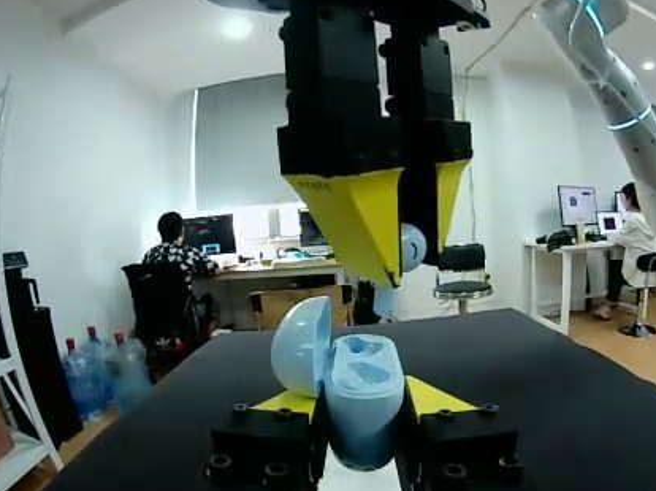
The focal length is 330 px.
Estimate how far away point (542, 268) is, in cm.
268.0
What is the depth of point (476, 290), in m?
1.857
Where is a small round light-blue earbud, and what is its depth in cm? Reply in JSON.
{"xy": [411, 247], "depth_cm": 10.1}
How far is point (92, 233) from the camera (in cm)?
176.3
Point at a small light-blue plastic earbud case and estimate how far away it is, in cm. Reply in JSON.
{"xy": [362, 398], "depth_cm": 8.9}
